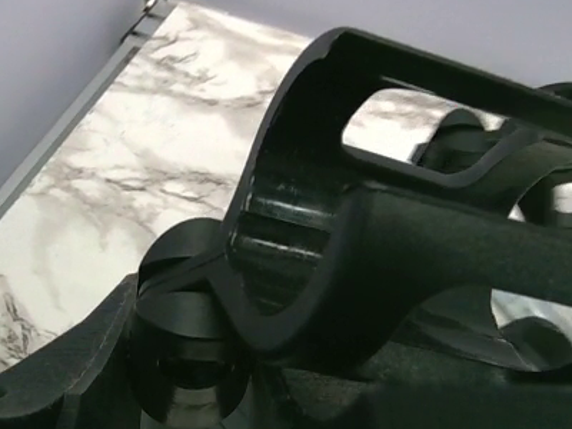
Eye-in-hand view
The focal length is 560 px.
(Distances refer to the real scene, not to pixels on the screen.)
Point (7, 129) to point (66, 259), how far?
=> 12.6 centimeters
Order point (33, 383) and point (66, 259) by distance to the camera: which is closest?
=> point (33, 383)
As seen in the photo, which lies farther from the camera: point (562, 186) or point (27, 6)?
=> point (27, 6)
For the log: distance between point (113, 136) and point (146, 86)?
=> 6.0 centimeters
